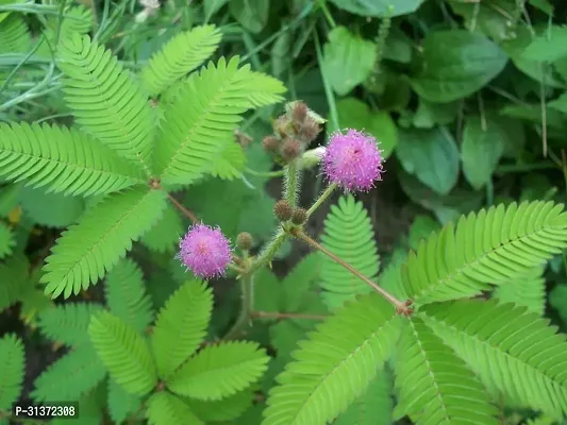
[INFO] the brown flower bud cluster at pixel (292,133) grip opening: 1.4 cm.
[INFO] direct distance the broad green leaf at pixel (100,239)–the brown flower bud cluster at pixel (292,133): 5.2 cm.
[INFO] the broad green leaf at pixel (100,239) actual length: 3.6 cm.
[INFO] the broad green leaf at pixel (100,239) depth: 22.0 cm.
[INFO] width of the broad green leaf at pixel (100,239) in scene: 1.3 cm.
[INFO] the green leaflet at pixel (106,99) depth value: 22.7 cm.
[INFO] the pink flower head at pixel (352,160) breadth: 1.5 cm.
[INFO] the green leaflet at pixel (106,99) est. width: 1.7 cm.
